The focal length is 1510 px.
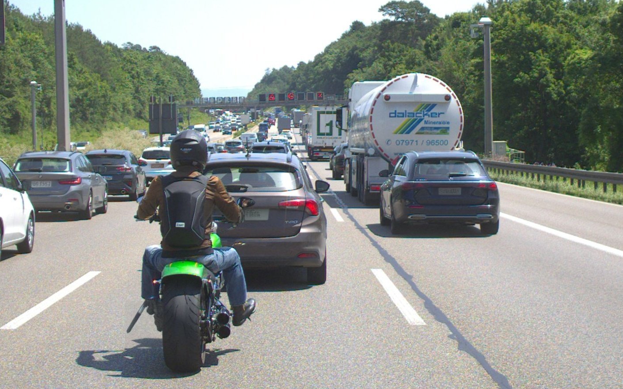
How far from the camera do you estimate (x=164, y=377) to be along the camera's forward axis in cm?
1020

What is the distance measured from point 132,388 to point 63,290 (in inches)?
268

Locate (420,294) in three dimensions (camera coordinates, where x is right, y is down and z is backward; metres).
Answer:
(1.16, 1.05, -16.05)

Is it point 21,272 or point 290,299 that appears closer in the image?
point 290,299

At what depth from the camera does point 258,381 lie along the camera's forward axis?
10175 mm

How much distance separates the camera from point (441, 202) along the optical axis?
83.6 ft

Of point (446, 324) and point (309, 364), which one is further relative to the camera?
point (446, 324)

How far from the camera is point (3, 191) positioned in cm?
1948

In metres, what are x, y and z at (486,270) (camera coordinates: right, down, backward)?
(2.20, 0.96, -19.10)

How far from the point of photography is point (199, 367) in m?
9.91

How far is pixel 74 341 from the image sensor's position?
1230cm

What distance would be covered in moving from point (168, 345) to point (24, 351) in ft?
6.94

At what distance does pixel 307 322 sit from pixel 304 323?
1.11ft

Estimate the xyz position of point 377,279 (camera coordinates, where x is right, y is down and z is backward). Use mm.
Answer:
(767, 995, -17759)

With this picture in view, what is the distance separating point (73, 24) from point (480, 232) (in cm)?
3016

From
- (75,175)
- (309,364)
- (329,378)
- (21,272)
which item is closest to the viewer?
(329,378)

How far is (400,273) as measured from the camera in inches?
732

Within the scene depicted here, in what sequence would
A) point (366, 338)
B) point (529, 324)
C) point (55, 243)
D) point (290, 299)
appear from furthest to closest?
point (55, 243), point (290, 299), point (529, 324), point (366, 338)

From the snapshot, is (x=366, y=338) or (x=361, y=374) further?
(x=366, y=338)

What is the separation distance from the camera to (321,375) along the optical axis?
1038 centimetres

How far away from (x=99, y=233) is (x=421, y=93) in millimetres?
13071

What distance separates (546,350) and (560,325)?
69.2 inches

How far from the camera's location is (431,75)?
1485 inches
